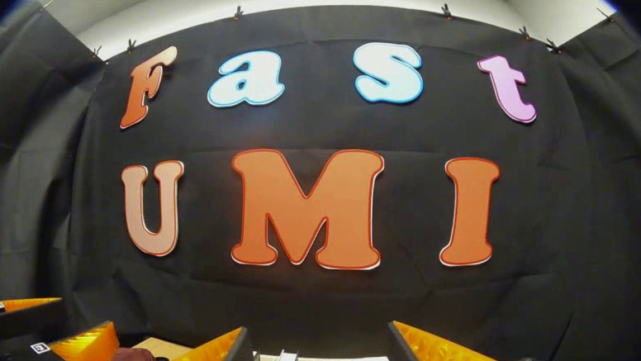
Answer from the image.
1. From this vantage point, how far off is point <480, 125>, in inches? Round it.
23in from the camera.
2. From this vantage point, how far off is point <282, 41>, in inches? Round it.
27in from the camera.
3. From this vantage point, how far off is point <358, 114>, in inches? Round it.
24in from the camera.
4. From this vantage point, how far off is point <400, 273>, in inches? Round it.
21in from the camera.
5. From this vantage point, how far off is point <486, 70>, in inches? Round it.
24in from the camera.
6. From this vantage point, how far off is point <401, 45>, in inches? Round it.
25in from the camera.
